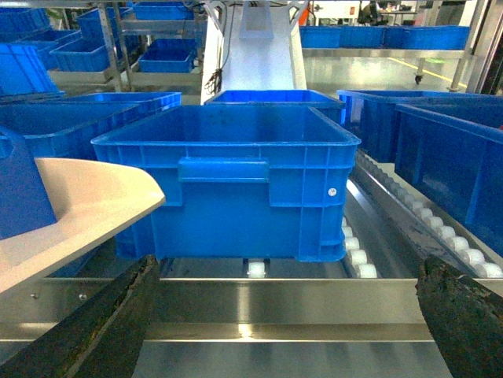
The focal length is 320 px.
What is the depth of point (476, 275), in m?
0.415
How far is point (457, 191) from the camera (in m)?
0.552
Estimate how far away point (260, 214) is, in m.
0.397
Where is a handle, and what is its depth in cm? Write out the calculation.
Position in the image: (194, 169)
Edges: (178, 169), (268, 170)
Size in pixels = √((268 - 178)² + (170 - 169)²) = 90 px
Actual size ≈ 10.2 cm
Distance = focal length · actual size / size in pixels = 320 · 10.2 / 90 = 36.3 cm
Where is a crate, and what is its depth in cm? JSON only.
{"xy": [432, 131], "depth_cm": 62.0}
